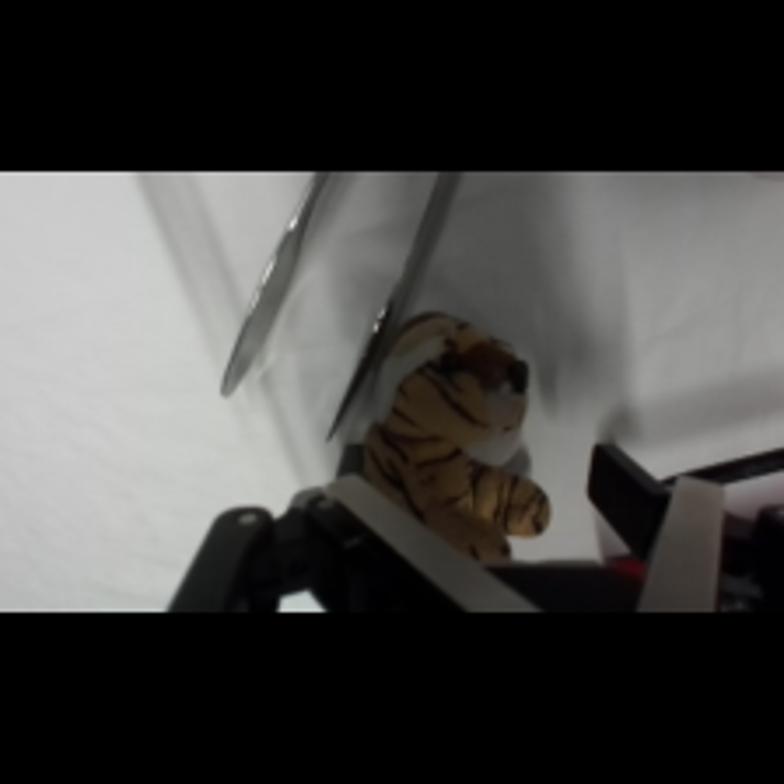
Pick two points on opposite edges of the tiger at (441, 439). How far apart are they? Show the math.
Physical span: about 6.2 cm
Edge pixels: (365, 439), (519, 439)
Span in the image = 519 - 365 = 154 px
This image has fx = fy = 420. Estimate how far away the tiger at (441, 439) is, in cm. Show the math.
Depth = focal length * physical span / span in the image = 420 * 6.2 / 154 = 16.9 cm
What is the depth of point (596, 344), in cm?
19.3
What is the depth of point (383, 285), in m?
0.20
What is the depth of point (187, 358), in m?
0.22
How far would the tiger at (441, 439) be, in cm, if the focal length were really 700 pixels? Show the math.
Depth = focal length * physical span / span in the image = 700 * 6.2 / 154 = 28.2 cm
